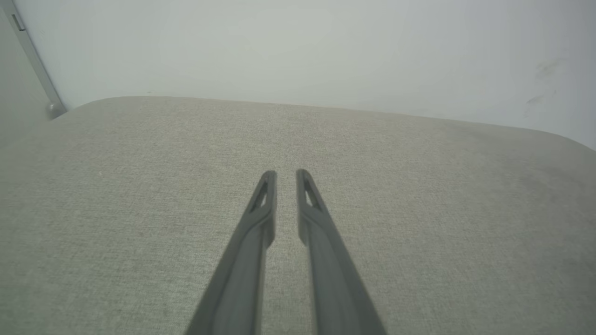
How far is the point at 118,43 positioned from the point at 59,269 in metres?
0.616

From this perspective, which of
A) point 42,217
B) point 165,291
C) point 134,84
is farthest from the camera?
point 134,84

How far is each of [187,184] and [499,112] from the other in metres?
0.877

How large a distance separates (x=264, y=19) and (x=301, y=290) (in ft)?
1.876

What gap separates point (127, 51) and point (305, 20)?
1.515 feet

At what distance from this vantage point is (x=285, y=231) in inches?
8.31

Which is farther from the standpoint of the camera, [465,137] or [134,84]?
[134,84]

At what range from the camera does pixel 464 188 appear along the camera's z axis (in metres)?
0.279

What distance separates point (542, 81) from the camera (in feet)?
2.053

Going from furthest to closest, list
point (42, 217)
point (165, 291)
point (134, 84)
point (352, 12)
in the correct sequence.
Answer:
point (134, 84) → point (352, 12) → point (42, 217) → point (165, 291)

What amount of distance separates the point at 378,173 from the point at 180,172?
23.8 cm

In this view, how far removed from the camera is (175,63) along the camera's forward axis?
59.6 centimetres

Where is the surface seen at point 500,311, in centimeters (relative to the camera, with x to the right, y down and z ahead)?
(16.7, 12.5, 17.6)

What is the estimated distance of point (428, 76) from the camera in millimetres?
619

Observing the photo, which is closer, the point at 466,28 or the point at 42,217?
the point at 42,217

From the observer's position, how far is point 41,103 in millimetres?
609

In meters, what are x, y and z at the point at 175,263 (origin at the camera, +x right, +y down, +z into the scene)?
(-0.096, 0.084, 0.180)

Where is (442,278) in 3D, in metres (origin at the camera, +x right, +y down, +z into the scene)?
(0.126, 0.104, 0.192)

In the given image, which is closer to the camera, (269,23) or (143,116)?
(143,116)

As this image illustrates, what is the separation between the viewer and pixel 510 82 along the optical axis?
2.060ft

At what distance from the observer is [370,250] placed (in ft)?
0.671

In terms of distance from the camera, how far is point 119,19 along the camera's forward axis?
53.5 centimetres

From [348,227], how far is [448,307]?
0.099m
